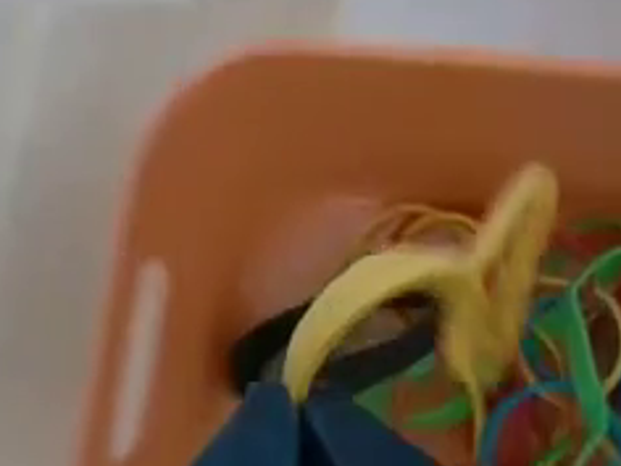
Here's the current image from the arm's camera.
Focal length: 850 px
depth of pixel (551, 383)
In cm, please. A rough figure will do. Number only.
22
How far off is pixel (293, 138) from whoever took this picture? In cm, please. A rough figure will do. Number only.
21
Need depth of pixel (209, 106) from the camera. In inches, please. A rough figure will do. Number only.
7
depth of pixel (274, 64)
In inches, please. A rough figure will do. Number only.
7
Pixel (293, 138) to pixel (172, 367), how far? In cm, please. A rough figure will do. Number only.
6
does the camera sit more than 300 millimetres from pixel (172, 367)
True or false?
false
